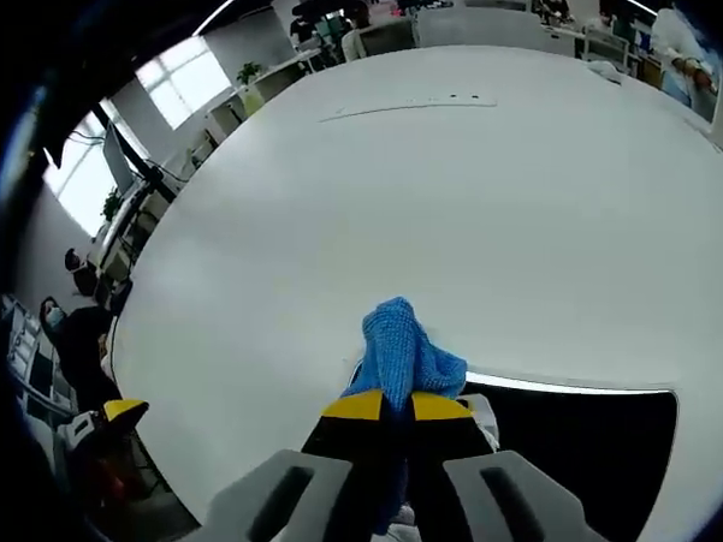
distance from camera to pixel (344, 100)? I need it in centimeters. 45.0
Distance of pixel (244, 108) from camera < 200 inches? Yes
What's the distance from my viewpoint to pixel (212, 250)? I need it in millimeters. 294
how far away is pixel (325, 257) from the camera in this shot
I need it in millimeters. 212
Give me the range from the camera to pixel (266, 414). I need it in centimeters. 15.4
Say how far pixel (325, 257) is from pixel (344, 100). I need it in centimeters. 42.5
